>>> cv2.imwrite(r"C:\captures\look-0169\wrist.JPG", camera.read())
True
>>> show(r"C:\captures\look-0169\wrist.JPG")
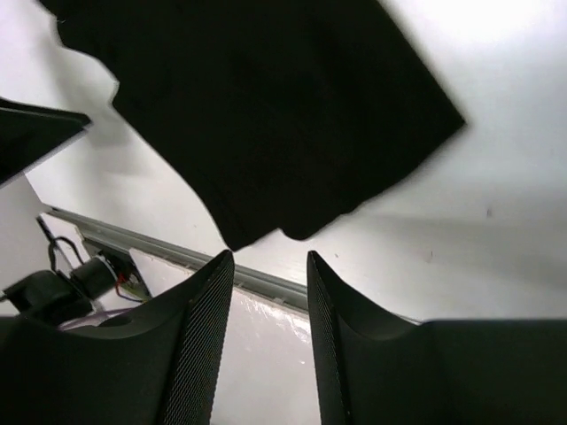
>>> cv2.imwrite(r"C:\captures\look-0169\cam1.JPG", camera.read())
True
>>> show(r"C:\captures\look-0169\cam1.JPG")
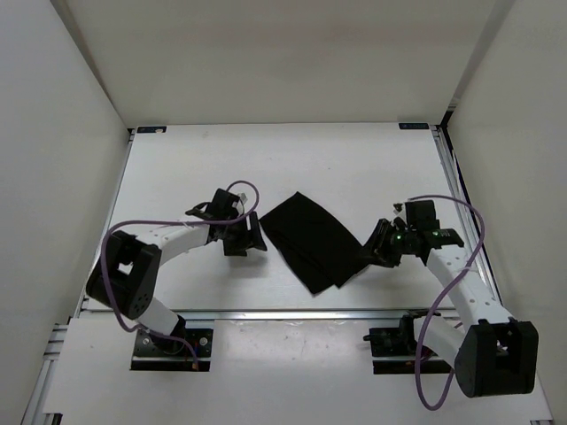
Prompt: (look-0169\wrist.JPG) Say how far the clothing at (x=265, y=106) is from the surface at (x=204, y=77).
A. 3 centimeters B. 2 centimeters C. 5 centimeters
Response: C.

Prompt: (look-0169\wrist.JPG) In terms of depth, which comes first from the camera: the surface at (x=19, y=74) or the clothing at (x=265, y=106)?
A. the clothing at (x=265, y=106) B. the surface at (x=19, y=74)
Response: A.

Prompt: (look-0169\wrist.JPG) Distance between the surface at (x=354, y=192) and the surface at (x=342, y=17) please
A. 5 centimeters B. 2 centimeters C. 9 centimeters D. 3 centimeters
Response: C.

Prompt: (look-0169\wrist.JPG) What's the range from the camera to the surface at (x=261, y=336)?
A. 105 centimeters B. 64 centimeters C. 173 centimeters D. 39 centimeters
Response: D.

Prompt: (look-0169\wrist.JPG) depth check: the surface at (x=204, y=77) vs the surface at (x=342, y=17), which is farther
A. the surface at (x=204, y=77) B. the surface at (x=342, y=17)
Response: A.

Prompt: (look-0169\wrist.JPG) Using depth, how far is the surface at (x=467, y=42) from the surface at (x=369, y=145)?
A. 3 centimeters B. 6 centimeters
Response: B.

